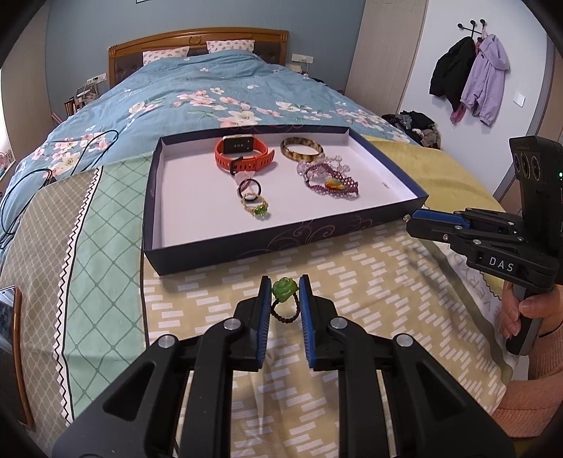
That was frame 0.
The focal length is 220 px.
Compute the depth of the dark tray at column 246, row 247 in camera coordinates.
15.7cm
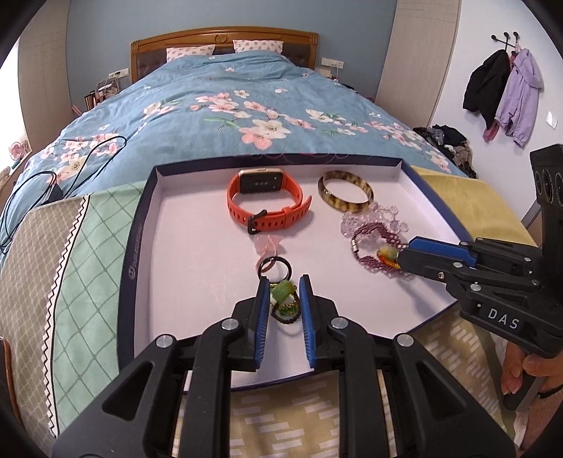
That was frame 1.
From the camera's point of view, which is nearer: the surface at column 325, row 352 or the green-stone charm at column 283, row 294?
The surface at column 325, row 352
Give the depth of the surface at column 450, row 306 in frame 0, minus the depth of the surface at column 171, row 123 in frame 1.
-25.0cm
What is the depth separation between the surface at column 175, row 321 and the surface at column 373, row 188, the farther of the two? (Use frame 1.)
12.4cm
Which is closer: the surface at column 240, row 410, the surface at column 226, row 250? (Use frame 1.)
The surface at column 240, row 410
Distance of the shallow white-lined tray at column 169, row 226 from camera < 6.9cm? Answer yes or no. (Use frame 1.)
No
